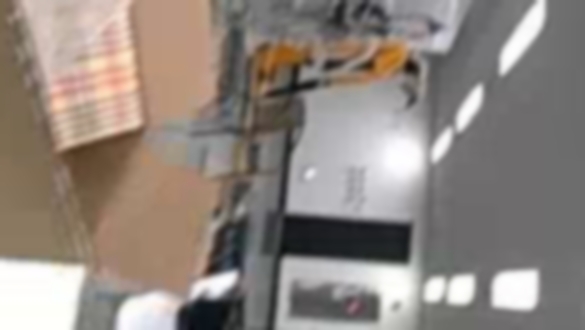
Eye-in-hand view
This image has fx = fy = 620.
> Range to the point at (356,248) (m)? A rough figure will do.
8.1
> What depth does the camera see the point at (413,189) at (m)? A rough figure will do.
8.2
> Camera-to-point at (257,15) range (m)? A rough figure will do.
4.8
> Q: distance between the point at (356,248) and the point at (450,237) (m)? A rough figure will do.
1.3
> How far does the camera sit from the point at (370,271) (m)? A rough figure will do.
8.1
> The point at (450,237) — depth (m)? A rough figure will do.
7.6
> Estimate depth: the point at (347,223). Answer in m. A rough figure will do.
8.1
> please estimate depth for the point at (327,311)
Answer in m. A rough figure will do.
8.0
